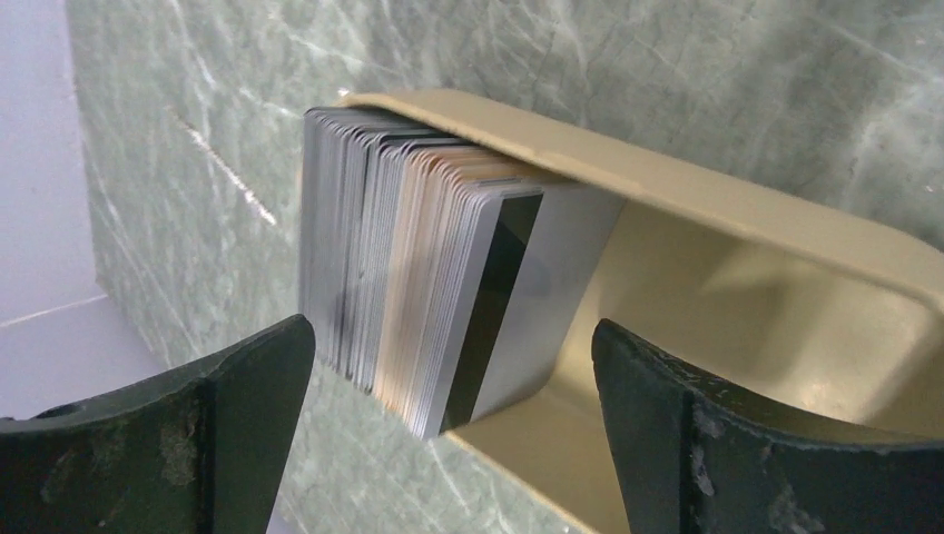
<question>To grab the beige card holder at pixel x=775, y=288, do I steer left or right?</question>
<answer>My answer: right.</answer>
